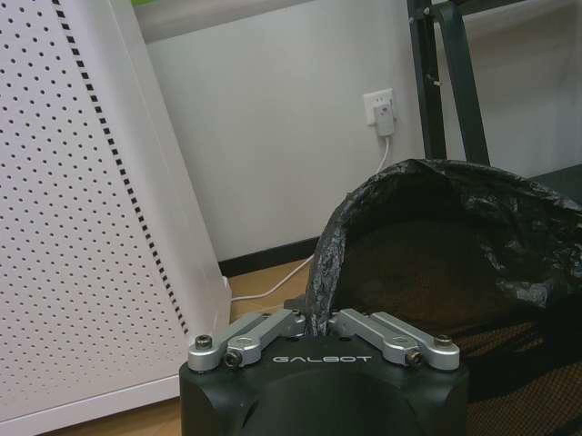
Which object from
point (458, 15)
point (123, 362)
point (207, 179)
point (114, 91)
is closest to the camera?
point (114, 91)

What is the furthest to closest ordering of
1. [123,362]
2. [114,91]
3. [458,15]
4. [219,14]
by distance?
[219,14] → [458,15] → [123,362] → [114,91]

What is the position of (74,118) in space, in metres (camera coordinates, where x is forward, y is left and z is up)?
(0.451, 0.278, 0.134)

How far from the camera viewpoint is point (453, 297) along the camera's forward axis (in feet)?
0.913

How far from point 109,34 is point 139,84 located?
0.090 m

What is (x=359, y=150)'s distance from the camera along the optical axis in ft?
3.390

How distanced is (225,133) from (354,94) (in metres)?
0.370

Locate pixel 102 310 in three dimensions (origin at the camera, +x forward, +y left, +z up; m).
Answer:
(0.535, 0.286, -0.130)

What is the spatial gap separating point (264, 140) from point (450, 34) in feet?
1.684

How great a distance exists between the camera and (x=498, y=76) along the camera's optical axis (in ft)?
3.278

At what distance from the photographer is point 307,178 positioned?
1.048 metres

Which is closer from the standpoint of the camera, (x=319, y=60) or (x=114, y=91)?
(x=114, y=91)

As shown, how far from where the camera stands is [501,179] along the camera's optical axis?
24.5cm

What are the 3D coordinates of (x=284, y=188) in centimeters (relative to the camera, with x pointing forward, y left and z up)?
(105.1, 2.5, 10.3)

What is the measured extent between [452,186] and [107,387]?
60.3 cm

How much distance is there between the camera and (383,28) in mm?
935

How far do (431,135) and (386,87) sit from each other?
0.198 meters

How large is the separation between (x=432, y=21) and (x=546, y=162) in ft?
2.008

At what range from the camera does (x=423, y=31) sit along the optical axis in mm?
808

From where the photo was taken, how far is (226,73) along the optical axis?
3.076 feet

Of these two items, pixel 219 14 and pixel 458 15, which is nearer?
pixel 458 15

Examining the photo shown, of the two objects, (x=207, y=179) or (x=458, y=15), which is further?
(x=207, y=179)

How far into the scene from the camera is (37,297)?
51.8cm
